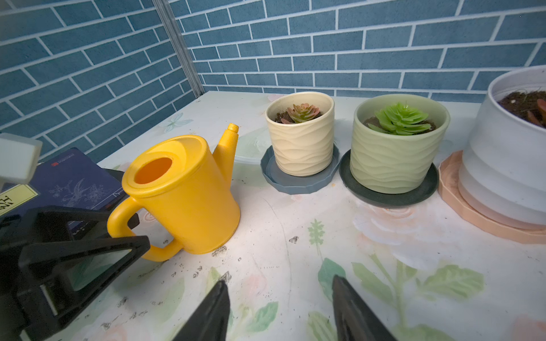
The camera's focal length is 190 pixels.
The camera is separated from the pink saucer near column 484, row 218 by 21.4 cm.
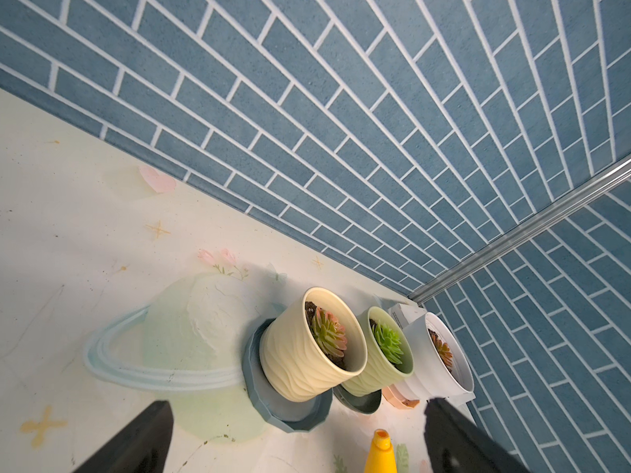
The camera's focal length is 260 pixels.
The camera is separated from the spot at pixel column 181, row 216 by 38.6 cm.
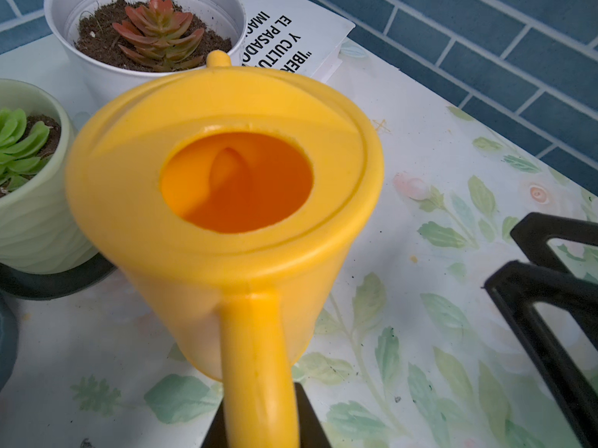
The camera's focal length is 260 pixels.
The camera is separated from the succulent near column 159, row 32 by 18.1 cm.
